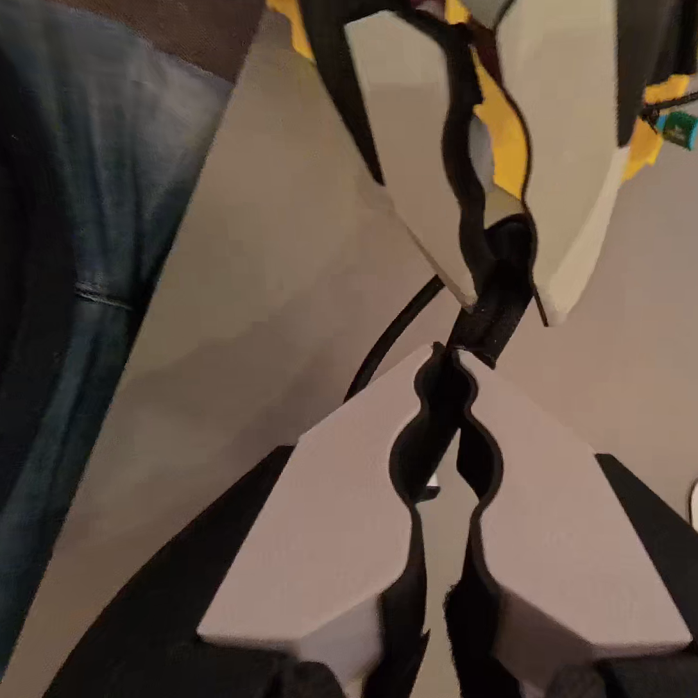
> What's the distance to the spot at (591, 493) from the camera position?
7.8 centimetres
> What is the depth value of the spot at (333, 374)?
35.2 centimetres
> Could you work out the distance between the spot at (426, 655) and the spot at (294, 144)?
36.8 centimetres
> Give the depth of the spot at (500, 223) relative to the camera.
16.4 centimetres
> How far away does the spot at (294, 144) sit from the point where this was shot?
41.9 centimetres
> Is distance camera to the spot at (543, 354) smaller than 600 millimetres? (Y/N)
Y
